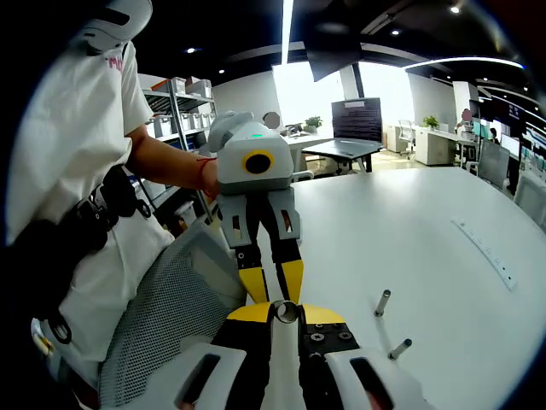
Question: Hey, which is nearer the camera, the point at 415,131 or the point at 182,266? Answer in a sentence.
Answer: The point at 182,266 is closer to the camera.

Question: What's nearer the camera in this picture, the point at 132,246 or the point at 413,145? Answer in a sentence.
Answer: The point at 132,246 is nearer.

Question: depth of the point at 350,82
Tell me briefly.
Answer: Roughly 3.02 m from the viewpoint.

Question: Which one is more in the foreground, the point at 405,273 or the point at 261,76? Tell me briefly.
Answer: The point at 405,273, it seems.

